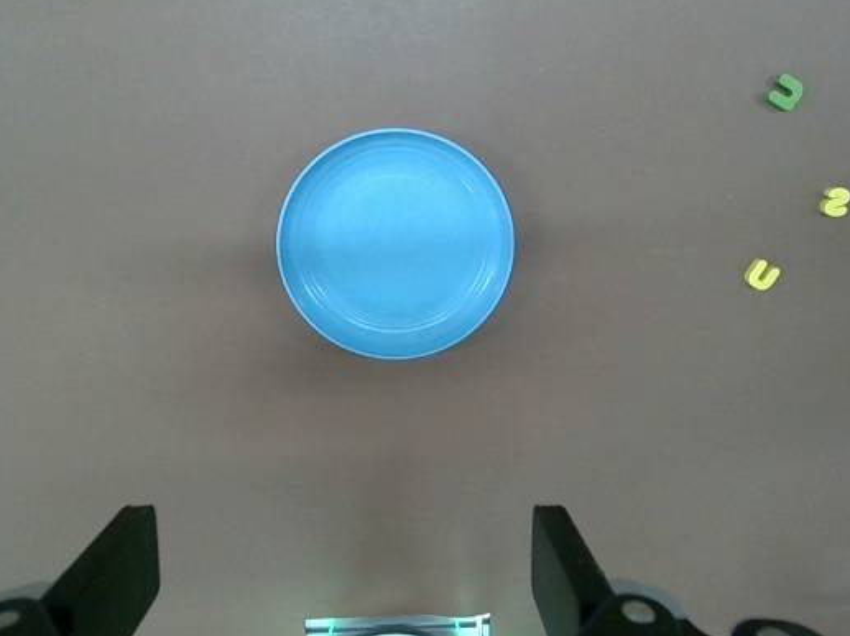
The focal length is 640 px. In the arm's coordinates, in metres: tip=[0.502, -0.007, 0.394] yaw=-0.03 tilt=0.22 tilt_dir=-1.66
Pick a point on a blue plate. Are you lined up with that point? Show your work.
Blue plate: at (393, 237)
Where the gripper would land: (379, 210)
Offset right in the picture: about 0.012 m
Offset up in the picture: about -0.023 m
Picture right, in the arm's axes = (cos(yaw), sin(yaw)) = (cos(-0.03), sin(-0.03)) = (1.000, -0.030)
Picture up, in the arm's axes = (-sin(yaw), cos(yaw)) = (0.030, 1.000)
Move = offset right * picture right + offset up * picture up = 0.012 * (1.000, -0.030) + (-0.023) * (0.030, 1.000) = (0.011, -0.023) m
Target = tip + move = (0.502, -0.007) + (0.011, -0.023) = (0.513, -0.030) m
Distance to move = sqrt(0.011^2 + (-0.023)^2) = 0.025 m
Lined up (within 0.02 m)? 0.025 >= 0.02, so no
